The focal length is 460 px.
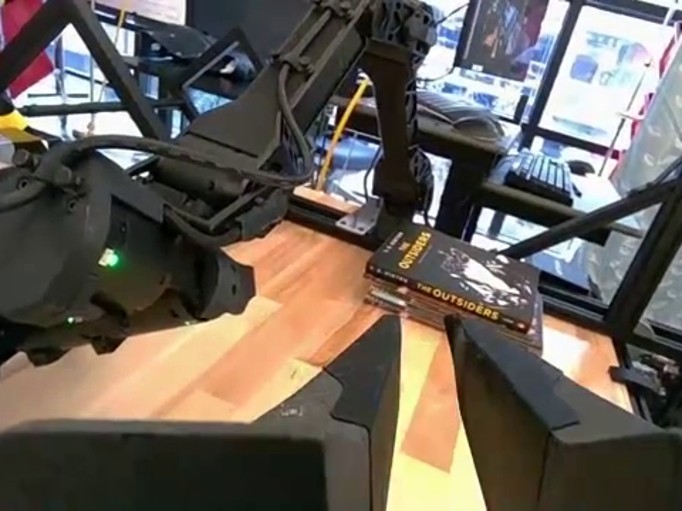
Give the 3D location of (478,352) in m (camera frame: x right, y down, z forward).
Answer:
(0.025, 0.018, 0.081)

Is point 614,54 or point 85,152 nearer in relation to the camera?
point 85,152

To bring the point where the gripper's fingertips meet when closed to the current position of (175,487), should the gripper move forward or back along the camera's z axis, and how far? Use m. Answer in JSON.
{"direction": "back", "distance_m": 0.070}

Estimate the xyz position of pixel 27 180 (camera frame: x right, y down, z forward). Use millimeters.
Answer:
(-140, -33, 220)

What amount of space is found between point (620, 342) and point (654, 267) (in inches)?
4.90

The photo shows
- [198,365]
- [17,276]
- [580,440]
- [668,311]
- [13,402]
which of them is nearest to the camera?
[580,440]

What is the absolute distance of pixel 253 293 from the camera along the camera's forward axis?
336mm

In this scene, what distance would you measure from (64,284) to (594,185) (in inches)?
49.88

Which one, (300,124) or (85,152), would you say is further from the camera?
(300,124)

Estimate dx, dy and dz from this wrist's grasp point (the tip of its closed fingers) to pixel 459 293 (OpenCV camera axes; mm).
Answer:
(127, 26, 453)

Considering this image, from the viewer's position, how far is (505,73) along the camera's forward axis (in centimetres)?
110.6

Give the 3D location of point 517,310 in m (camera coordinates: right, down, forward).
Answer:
(0.218, 0.067, 0.547)

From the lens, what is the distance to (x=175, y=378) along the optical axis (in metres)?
0.418

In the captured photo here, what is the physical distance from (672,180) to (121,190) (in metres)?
0.609

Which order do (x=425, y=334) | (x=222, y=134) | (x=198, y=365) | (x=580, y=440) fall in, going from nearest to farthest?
1. (x=580, y=440)
2. (x=222, y=134)
3. (x=198, y=365)
4. (x=425, y=334)

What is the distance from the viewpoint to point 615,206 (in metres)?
0.600

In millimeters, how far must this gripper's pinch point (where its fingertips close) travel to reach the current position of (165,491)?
78

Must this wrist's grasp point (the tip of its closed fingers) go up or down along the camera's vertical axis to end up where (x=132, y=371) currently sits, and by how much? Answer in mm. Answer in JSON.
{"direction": "down", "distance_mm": 81}

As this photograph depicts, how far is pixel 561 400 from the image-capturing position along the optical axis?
6.2cm

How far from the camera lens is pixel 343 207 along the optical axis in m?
0.838

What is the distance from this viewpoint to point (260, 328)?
50.4 centimetres

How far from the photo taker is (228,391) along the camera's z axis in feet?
1.357

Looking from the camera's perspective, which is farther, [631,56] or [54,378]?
[631,56]

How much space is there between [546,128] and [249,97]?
2.886 meters

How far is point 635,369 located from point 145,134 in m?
0.644

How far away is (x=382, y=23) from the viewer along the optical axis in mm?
391

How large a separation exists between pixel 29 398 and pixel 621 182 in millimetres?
2489
